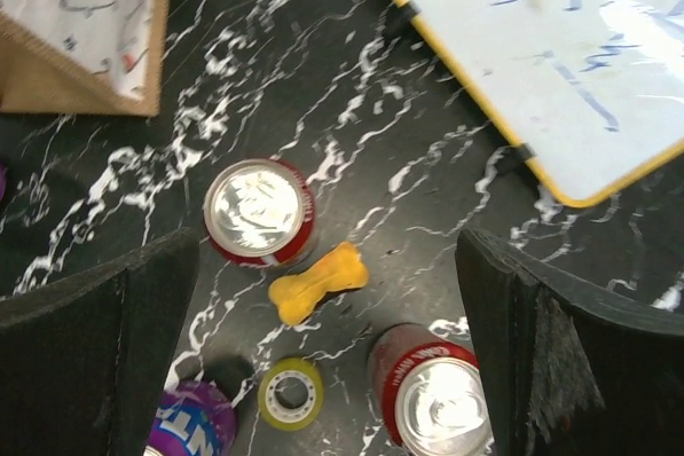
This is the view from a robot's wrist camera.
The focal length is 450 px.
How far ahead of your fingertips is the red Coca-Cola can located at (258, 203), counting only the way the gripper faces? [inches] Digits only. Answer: 2.7
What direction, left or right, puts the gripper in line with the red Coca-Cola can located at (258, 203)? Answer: left
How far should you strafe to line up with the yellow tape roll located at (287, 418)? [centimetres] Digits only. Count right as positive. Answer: -3.9
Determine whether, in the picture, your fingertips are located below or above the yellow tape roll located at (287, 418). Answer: above
